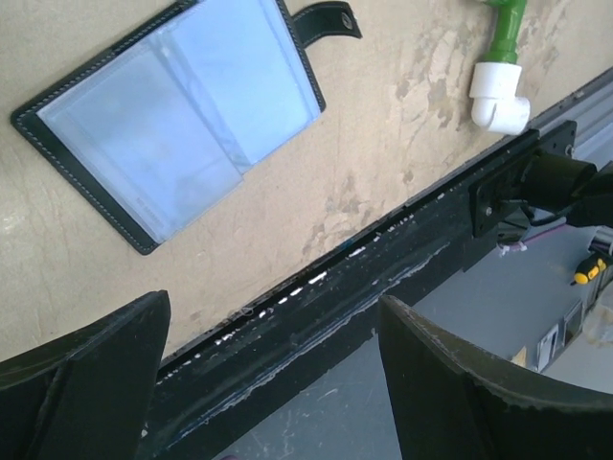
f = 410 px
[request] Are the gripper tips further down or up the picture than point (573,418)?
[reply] The gripper tips are further up in the picture.
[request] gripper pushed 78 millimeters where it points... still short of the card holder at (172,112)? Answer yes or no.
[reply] Yes
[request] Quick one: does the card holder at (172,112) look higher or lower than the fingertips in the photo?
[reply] The card holder at (172,112) is higher in the photo.
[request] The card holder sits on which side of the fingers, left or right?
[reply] Left for the card holder.
